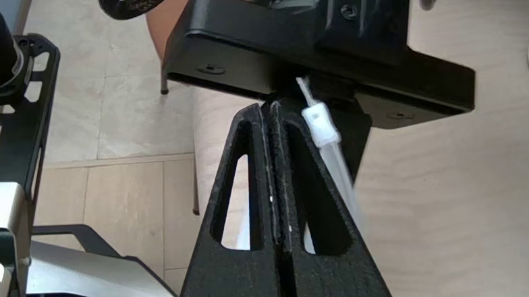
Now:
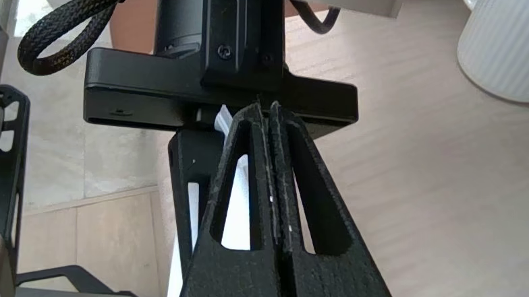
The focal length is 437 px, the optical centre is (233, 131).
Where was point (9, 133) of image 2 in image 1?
[37, 84]
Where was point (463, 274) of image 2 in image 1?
[519, 287]
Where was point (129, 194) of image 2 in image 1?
[142, 161]
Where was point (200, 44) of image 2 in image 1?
[317, 1]
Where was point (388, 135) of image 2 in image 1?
[447, 131]
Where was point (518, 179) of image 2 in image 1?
out of view
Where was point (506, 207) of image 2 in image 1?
out of view
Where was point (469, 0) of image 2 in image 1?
out of view
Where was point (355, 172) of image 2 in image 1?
[409, 166]
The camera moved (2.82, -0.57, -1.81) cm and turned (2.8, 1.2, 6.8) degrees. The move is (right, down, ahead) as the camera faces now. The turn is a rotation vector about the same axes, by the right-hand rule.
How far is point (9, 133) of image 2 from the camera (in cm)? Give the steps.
Same point in image 1: (37, 84)
Lens distortion: small
Corrected for the turn = (37, 84) rotated by (-2.8, -1.2, -6.8) degrees = (24, 129)
Parallax in x = 24 - 9 = 15 px
Pixels from centre = 24 - 233 = -209 px
Depth = (focal length · move right - pixels from centre · move ahead) / parallax = (437 · 2.82 - (-209) · (-1.81)) / 15 = (1232.34 - 378.29) / 15 = 854.05 / 15 = 56.9 cm
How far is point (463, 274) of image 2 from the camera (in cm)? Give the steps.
Same point in image 1: (519, 287)
Lens distortion: small
Corrected for the turn = (519, 287) rotated by (-2.8, -1.2, -6.8) degrees = (528, 274)
Parallax in x = 528 - 463 = 65 px
Pixels from centre = 528 - 233 = 295 px
Depth = (focal length · move right - pixels from centre · move ahead) / parallax = (437 · 2.82 - 295 · (-1.81)) / 65 = (1232.34 - (-533.95)) / 65 = 1766.29 / 65 = 27.2 cm
